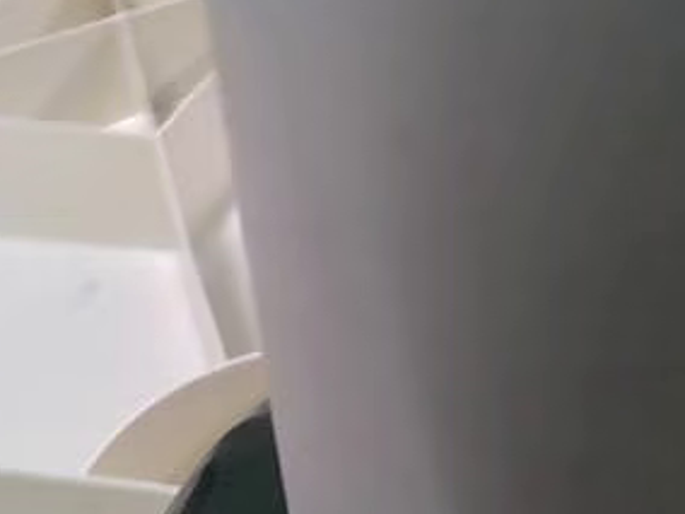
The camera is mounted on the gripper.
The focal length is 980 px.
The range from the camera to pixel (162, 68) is 327 mm.
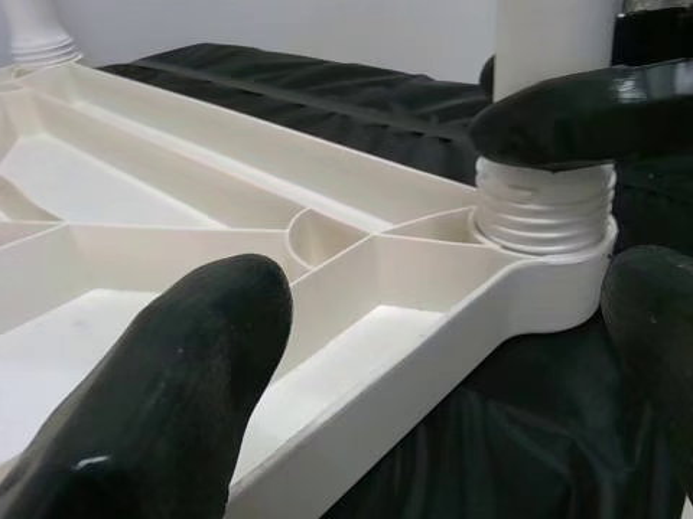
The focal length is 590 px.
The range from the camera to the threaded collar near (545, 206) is 185 mm.
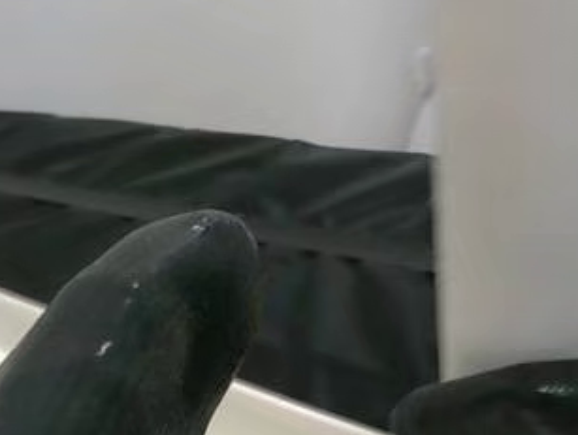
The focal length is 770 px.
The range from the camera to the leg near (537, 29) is 120 mm.
